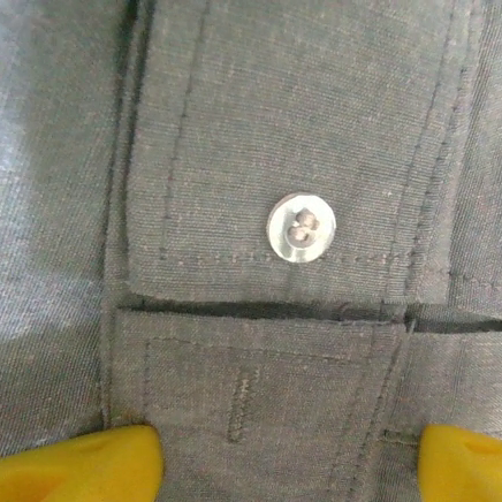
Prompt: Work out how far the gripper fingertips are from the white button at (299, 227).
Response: My estimate: 46 millimeters.

